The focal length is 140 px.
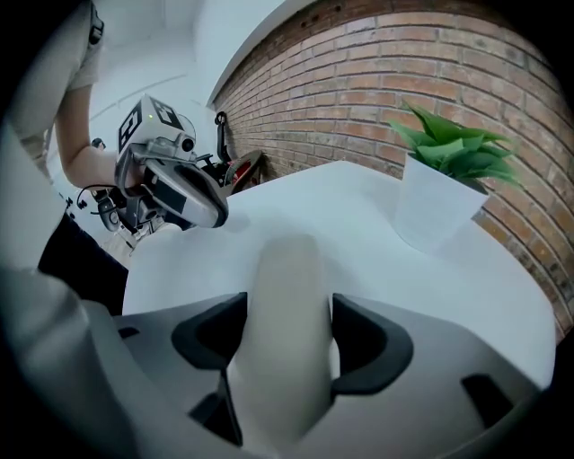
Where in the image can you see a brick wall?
(430, 79)

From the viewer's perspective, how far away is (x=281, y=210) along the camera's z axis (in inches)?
8.78

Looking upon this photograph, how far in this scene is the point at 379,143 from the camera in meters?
0.377

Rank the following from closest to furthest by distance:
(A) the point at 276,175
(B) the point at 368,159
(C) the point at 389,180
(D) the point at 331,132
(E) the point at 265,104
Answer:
(C) the point at 389,180
(B) the point at 368,159
(D) the point at 331,132
(E) the point at 265,104
(A) the point at 276,175

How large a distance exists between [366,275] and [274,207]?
0.174 metres

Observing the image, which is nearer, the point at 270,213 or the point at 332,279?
the point at 332,279

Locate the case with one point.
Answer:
[287,295]

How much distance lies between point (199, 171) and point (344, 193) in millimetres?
251

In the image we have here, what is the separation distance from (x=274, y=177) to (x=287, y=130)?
0.459 metres

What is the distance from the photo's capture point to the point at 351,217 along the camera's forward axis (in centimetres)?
19.5

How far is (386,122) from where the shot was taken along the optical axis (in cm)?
31.6

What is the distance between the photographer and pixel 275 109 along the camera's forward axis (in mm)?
710

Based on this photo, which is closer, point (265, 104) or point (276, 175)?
point (265, 104)

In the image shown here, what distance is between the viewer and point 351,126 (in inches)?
16.74

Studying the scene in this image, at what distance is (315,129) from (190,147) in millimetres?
629

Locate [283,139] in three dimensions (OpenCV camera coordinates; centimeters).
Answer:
(-2.5, -59.6, 80.5)

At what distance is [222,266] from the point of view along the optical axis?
15.0cm

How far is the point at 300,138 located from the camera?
2.239 feet

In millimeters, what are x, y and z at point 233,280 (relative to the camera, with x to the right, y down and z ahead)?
(-58, 55, 135)
